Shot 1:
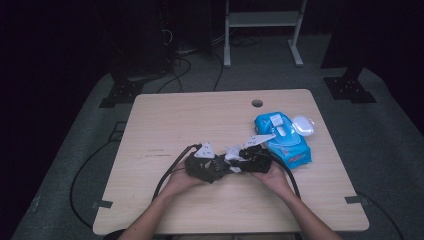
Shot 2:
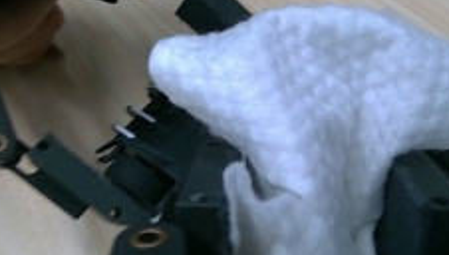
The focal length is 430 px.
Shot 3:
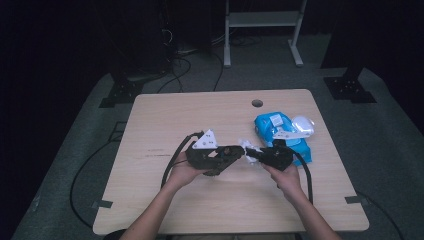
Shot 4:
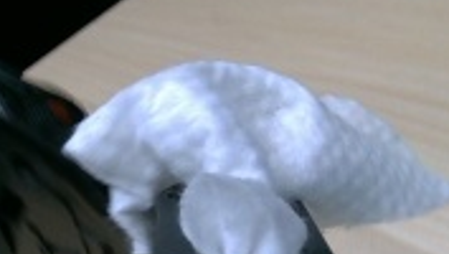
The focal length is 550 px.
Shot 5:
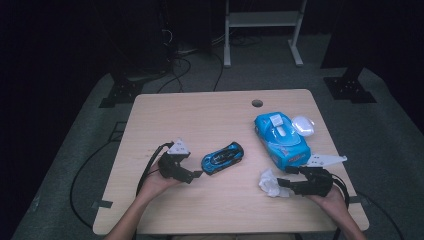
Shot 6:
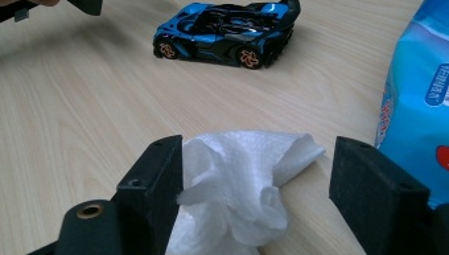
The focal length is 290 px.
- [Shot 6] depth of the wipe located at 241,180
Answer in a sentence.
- Along the camera's viewing axis, the wipe located at 241,180 is 12.5 centimeters out.
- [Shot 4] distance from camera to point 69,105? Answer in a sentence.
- Point 69,105 is at a depth of 13.3 centimeters.
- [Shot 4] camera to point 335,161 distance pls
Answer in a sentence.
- By my estimate, point 335,161 is 10.1 centimeters from the camera.
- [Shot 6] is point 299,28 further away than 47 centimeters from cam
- no
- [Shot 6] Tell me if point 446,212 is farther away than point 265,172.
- no
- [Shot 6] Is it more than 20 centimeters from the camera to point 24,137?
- yes
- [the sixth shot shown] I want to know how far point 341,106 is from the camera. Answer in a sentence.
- The z-distance from the camera to point 341,106 is 19.9 centimeters.
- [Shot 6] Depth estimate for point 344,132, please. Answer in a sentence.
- The camera is separated from point 344,132 by 18.3 centimeters.
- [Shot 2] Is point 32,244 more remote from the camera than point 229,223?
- yes
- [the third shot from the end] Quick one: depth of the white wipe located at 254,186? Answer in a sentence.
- The distance between the lens and the white wipe located at 254,186 is 9.2 centimeters.
